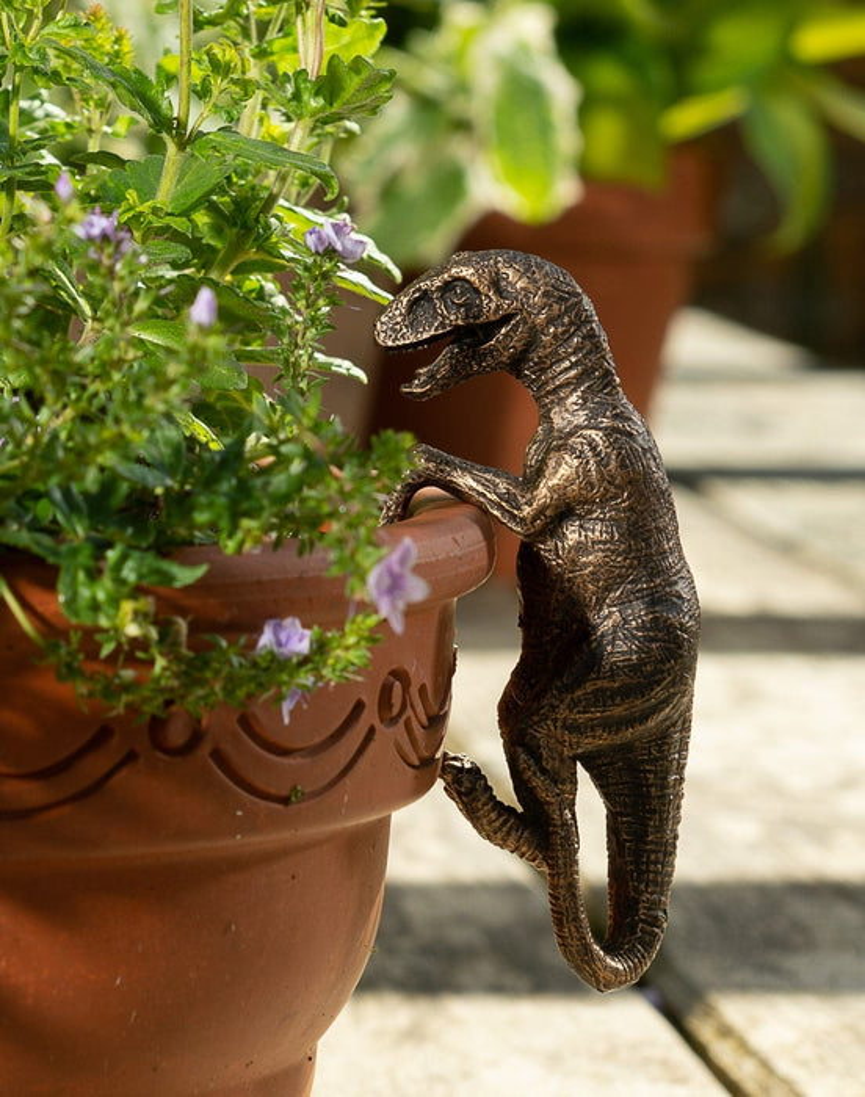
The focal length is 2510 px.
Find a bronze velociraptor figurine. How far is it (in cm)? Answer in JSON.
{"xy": [571, 596], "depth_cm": 56.8}
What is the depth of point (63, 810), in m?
0.503
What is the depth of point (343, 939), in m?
0.560
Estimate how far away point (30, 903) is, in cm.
51.7
